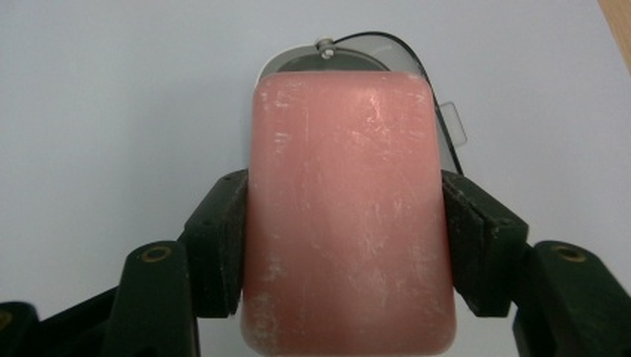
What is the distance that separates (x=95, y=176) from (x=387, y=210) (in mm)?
189

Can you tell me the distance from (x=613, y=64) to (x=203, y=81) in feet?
0.91

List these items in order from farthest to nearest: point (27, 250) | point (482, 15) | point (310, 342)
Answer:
1. point (482, 15)
2. point (27, 250)
3. point (310, 342)

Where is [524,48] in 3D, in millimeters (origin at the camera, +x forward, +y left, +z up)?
(223, -145, 90)

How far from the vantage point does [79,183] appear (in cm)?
18.9

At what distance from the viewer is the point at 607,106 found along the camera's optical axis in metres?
0.21

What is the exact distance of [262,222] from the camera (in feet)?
0.24

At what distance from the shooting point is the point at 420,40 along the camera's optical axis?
221 mm

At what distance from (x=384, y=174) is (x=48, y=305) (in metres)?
0.20

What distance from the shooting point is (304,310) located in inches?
2.68

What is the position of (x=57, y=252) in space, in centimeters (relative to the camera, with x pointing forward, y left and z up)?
(18.0, 14.4, -4.1)

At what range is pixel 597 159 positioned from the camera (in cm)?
20.5

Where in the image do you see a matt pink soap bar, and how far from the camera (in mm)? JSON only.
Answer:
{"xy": [347, 216], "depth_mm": 71}

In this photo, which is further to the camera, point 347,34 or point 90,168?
point 347,34

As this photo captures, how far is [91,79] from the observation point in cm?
20.6

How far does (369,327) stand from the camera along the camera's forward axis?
6.7 centimetres

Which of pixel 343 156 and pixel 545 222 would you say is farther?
pixel 545 222
